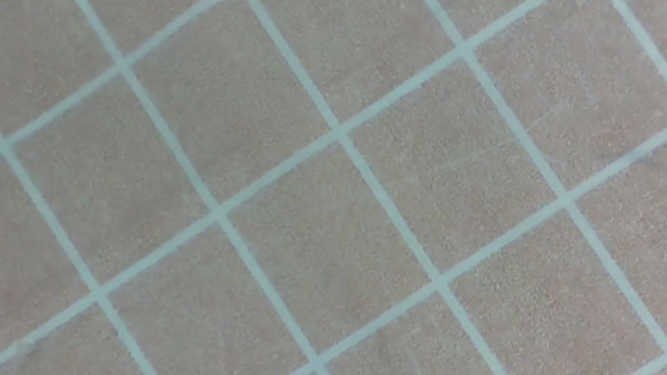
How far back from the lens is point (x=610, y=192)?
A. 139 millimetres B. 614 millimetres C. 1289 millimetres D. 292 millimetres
D

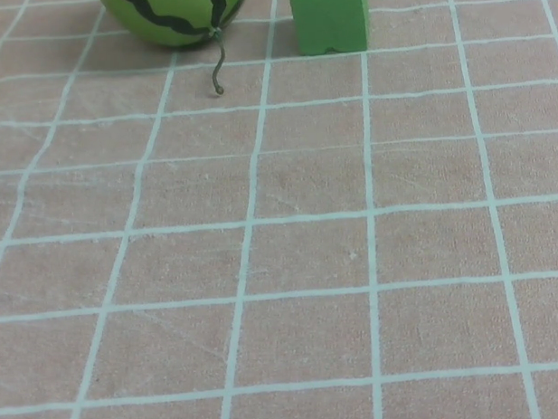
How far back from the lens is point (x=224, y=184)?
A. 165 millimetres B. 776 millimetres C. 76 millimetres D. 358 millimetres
D

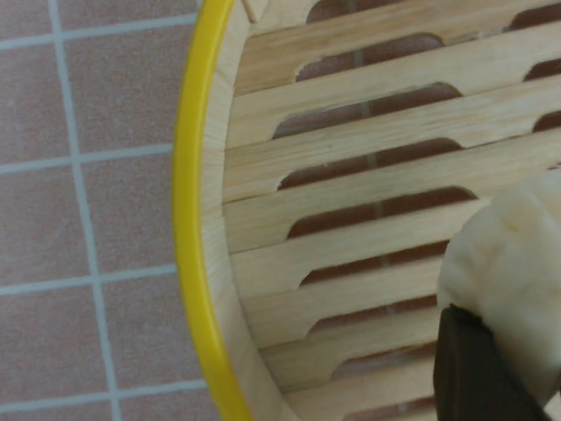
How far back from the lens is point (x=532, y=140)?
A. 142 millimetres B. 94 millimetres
A

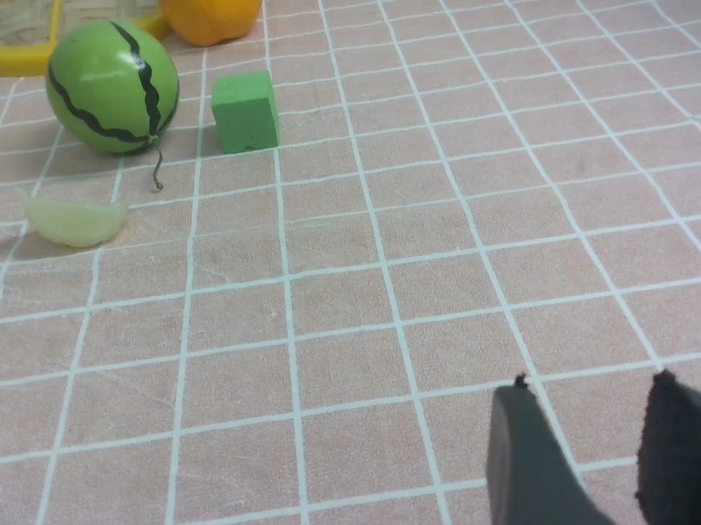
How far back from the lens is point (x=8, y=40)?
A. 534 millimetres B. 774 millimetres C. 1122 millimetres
A

